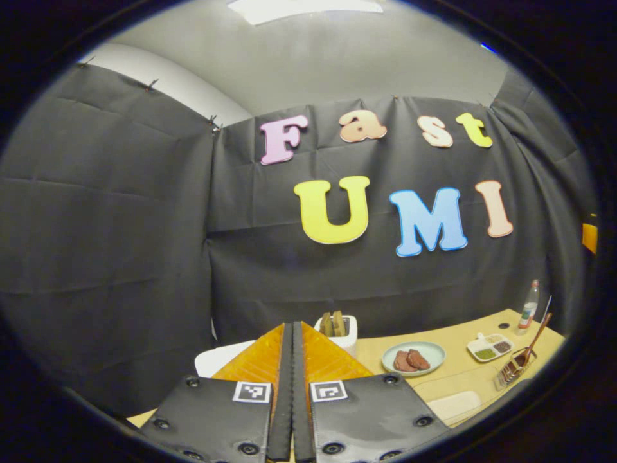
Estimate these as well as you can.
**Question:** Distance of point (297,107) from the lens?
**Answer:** Approximately 1074 mm.

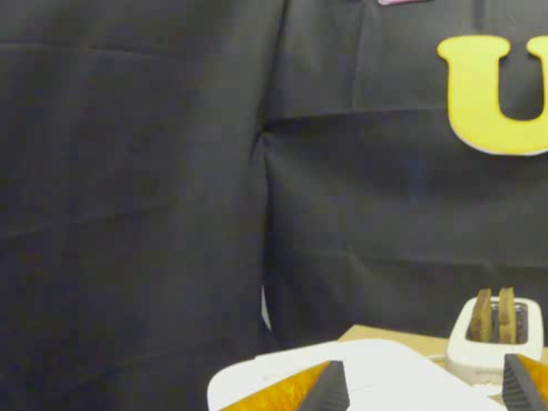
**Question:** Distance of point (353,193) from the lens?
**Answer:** Approximately 880 mm.

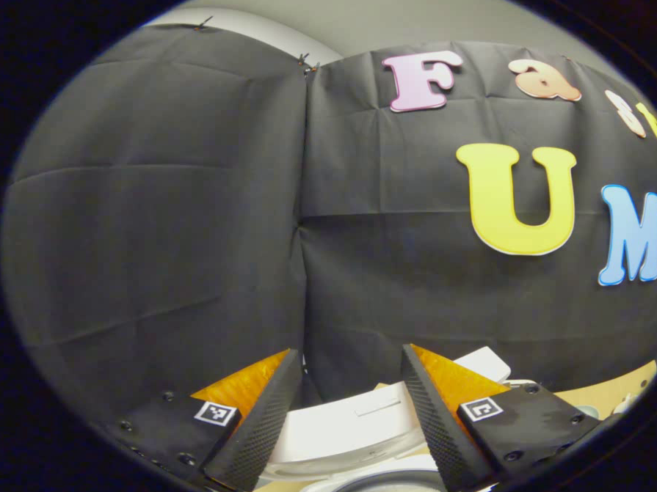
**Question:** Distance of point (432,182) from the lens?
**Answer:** Approximately 565 mm.

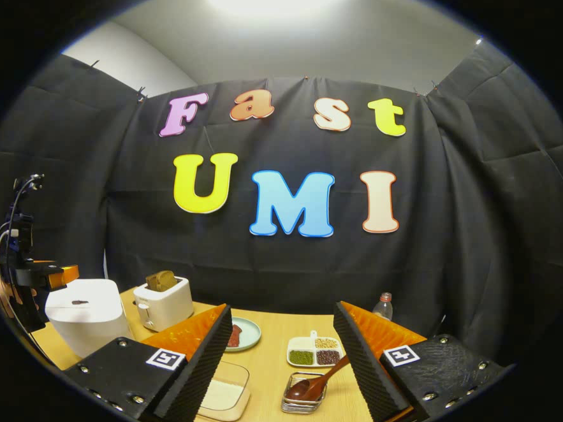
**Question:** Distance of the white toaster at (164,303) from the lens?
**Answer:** Approximately 488 mm.

